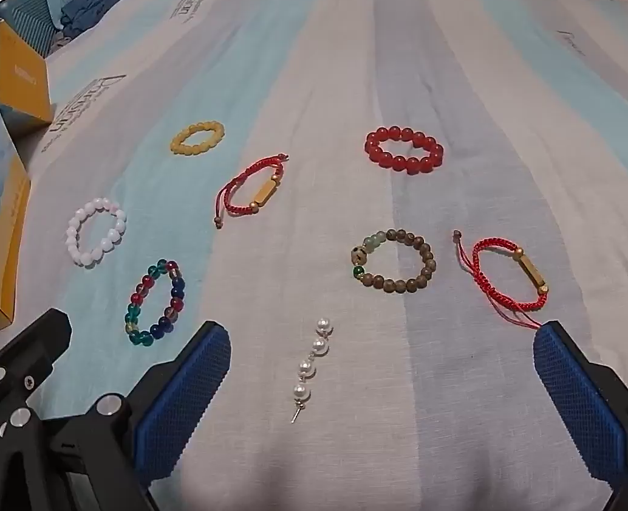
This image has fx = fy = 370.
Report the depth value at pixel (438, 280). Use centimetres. 26.8cm.
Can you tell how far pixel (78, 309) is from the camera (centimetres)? 27.7cm.
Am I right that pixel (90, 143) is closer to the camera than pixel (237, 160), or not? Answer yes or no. No.
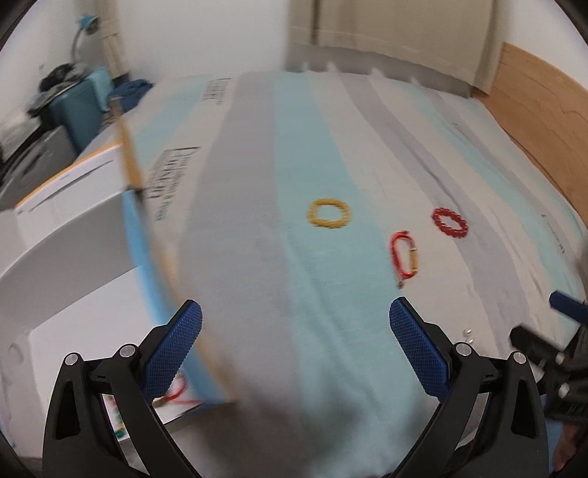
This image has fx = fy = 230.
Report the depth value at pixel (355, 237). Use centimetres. 33.5cm.
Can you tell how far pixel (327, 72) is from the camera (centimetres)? 91.8cm.
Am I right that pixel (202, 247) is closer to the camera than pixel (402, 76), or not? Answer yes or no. Yes.
